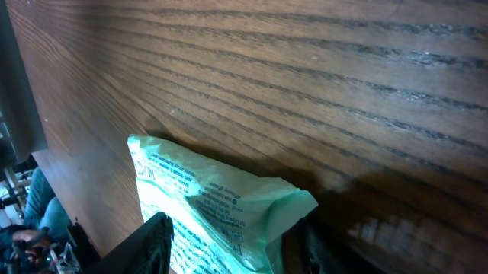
the pale green packet distance from fingertips = 1.0cm
